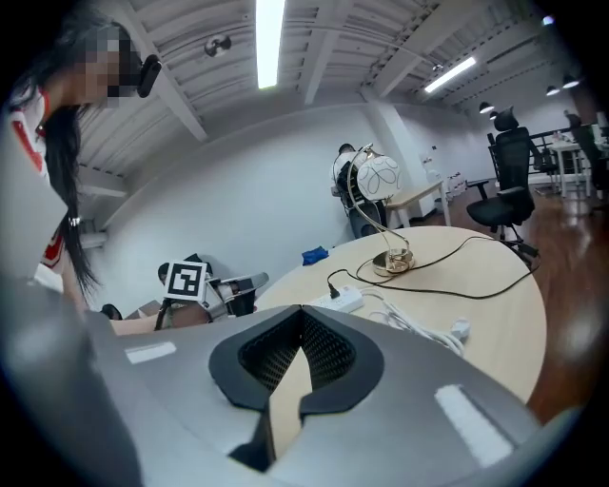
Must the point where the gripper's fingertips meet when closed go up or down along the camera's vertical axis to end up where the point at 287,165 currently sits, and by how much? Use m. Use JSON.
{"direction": "up", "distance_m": 1.073}

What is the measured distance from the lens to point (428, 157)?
7.368ft

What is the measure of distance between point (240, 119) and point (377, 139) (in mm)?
2282

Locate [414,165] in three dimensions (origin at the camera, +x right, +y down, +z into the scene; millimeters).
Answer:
(1964, -1300, 2040)

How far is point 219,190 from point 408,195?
7.848 feet

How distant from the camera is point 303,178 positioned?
192.2cm

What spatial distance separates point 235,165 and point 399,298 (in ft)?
7.055

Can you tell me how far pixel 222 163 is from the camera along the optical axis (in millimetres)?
1661

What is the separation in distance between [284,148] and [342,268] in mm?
1897

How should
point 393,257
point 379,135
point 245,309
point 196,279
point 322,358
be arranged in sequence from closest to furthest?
point 322,358, point 196,279, point 245,309, point 393,257, point 379,135

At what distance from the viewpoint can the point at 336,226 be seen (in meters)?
2.094

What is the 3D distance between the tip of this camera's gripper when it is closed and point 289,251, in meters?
1.884

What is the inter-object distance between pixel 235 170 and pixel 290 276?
169.1 cm

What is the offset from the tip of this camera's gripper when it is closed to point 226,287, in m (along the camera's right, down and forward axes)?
(-0.133, 0.036, 0.126)

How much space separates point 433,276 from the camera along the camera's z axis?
0.313 m

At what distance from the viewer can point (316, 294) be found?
50.5cm

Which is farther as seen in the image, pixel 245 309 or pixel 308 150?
pixel 308 150

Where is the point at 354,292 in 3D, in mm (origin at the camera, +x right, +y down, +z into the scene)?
(142, 154, 384)

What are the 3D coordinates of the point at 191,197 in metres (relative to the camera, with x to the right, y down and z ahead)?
(-1.533, -0.560, 1.620)

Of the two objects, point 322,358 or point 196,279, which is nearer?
point 322,358

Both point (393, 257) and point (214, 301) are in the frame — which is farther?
point (393, 257)

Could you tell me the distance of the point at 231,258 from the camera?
5.963 ft

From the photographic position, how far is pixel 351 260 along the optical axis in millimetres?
657

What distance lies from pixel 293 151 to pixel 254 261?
1626mm

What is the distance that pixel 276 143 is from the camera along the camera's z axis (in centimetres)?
178.6

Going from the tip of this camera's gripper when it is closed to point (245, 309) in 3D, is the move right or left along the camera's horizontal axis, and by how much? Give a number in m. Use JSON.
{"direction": "left", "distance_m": 0.107}

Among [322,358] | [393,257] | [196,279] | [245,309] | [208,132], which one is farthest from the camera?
[208,132]
